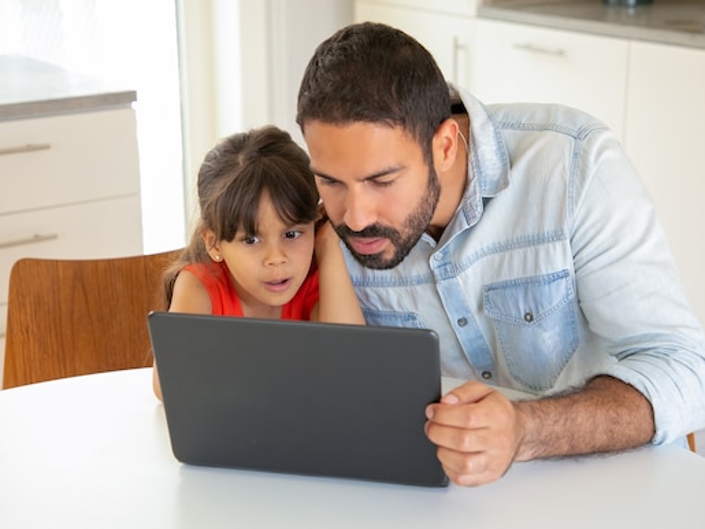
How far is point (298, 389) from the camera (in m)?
1.894
